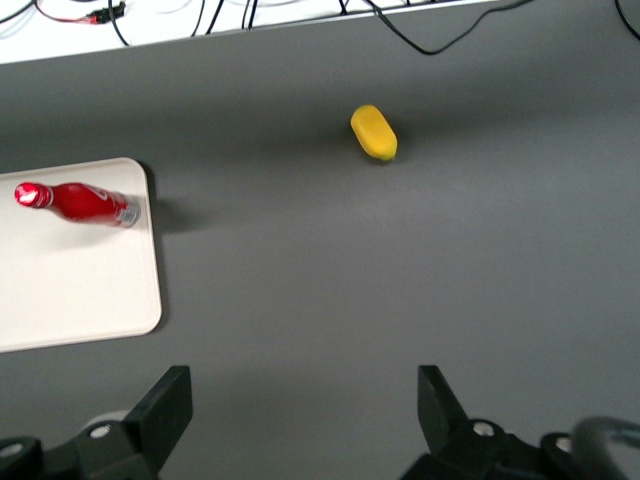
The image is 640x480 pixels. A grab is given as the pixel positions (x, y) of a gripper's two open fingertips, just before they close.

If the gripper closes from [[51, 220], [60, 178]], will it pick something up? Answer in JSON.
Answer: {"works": true}

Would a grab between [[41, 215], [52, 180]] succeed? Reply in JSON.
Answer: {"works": true}

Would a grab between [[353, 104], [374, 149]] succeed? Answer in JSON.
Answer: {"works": false, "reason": "finger_hits_object"}

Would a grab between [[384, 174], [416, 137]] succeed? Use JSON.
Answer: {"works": false, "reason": "slips"}

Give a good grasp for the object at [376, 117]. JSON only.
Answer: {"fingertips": [[354, 155], [395, 127]]}

